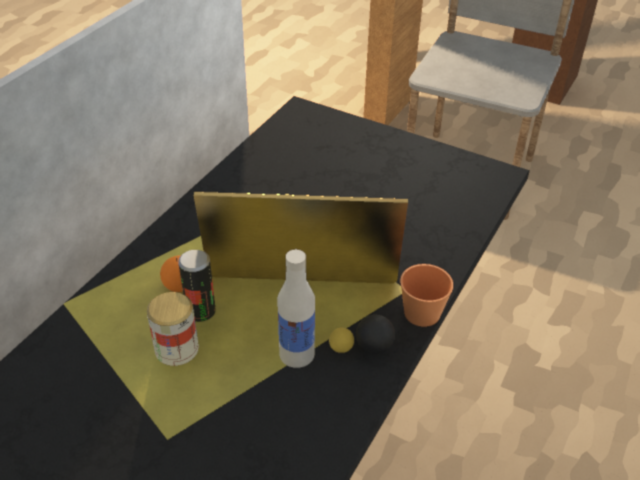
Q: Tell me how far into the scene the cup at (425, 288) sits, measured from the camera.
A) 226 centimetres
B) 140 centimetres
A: B
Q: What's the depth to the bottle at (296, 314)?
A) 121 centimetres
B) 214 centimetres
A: A
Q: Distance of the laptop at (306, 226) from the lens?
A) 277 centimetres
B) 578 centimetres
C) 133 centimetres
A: C
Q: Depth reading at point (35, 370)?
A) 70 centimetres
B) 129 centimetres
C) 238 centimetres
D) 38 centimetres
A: B
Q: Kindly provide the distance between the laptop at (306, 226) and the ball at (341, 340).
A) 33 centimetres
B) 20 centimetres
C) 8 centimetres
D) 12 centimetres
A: B
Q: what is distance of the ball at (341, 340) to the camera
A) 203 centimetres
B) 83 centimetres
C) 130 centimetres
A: C
